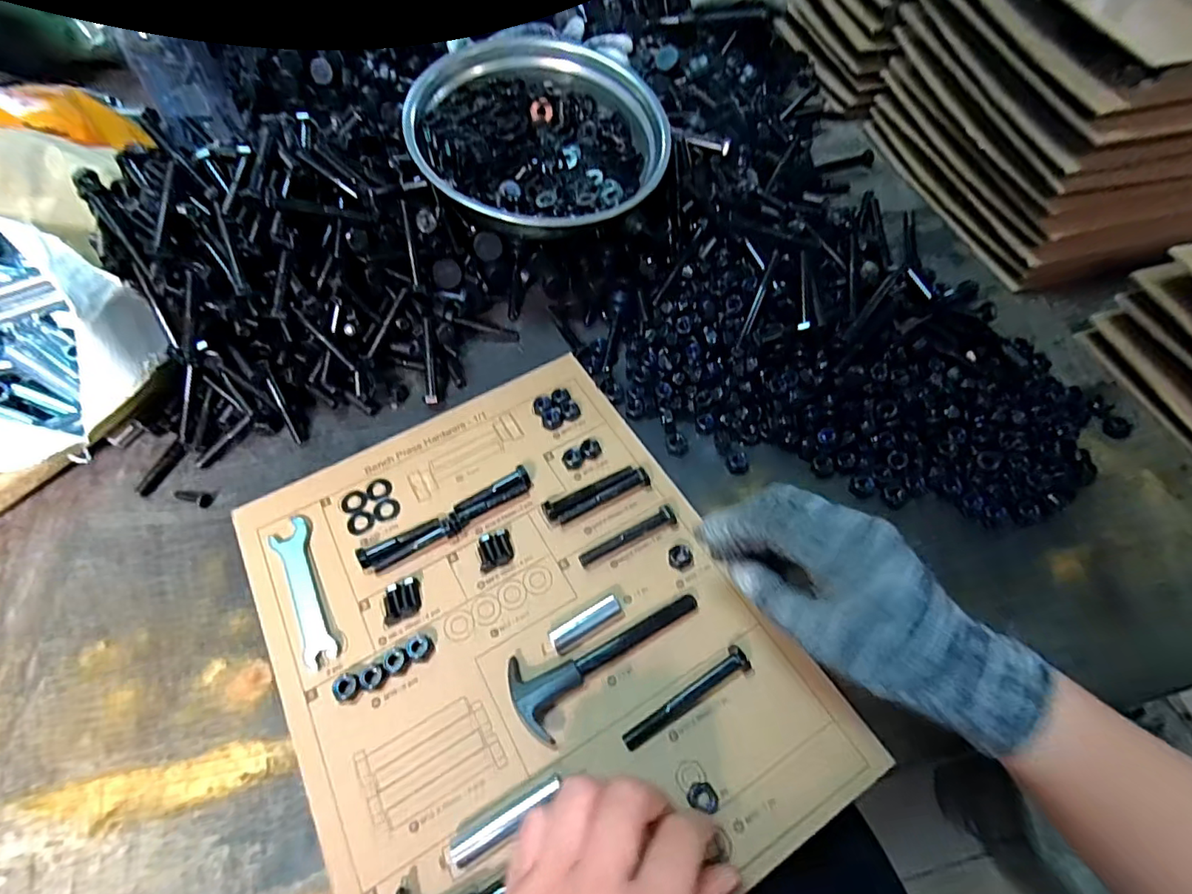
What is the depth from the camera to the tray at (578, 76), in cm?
48.4
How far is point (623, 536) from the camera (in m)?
0.390
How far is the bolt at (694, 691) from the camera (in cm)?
33.9
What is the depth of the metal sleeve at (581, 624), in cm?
36.5
